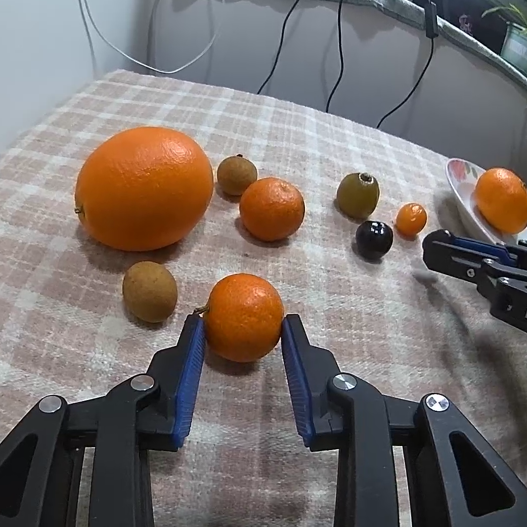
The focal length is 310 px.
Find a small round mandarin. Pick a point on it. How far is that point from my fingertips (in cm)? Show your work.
Where the fingertips would meet: at (242, 325), depth ≈ 13.1 cm
Small round mandarin: at (245, 316), depth ≈ 11.2 cm
Ahead = object depth - fingertip depth = 11.2 - 13.1 = -1.9 cm
Right of the fingertips ≈ 0.1 cm
Down from the fingertips ≈ -0.8 cm
Straight-line distance = sqrt(ahead^2 + right^2 + down^2) = sqrt((-1.9)^2 + 0.1^2 + (-0.8)^2) = 2.1 cm
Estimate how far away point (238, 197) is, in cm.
20.8
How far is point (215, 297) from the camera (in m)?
0.120
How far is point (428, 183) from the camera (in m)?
0.287
